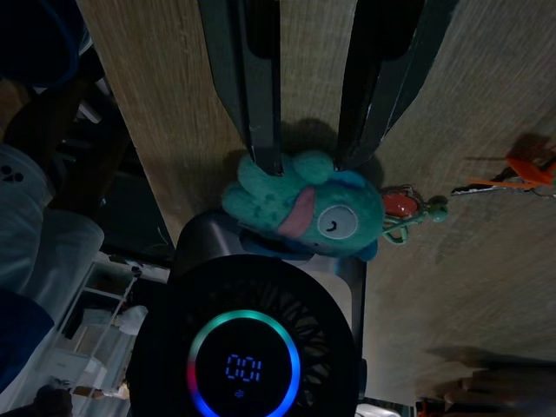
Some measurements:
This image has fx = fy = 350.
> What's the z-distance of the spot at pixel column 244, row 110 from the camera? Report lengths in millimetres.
About 79 mm from the camera.
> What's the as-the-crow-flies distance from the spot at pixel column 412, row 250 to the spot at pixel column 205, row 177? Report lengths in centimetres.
Just about 17.5 cm.
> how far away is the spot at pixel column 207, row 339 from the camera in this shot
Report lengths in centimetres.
22.7 cm or so.
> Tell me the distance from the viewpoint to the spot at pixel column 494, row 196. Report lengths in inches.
That's 8.5 in.
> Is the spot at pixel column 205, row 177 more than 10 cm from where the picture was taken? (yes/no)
Yes
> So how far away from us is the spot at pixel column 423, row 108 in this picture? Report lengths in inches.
It's roughly 6.7 in from the lens.
